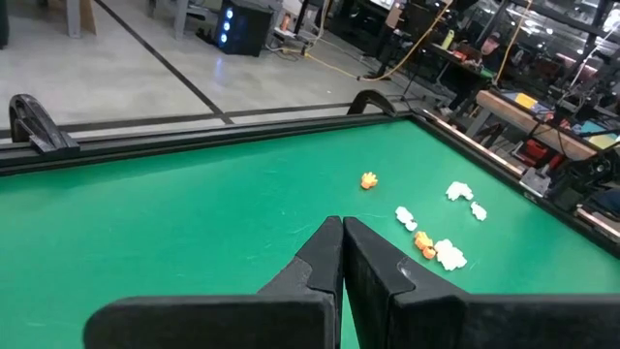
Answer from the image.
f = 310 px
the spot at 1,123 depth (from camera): 125.4 centimeters.
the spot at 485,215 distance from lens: 50.4 centimeters.
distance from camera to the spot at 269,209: 32.9 centimeters.
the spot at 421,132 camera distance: 73.5 centimeters.
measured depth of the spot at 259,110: 223.8 centimeters.
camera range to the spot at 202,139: 36.6 centimeters.
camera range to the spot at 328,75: 363.2 centimeters.
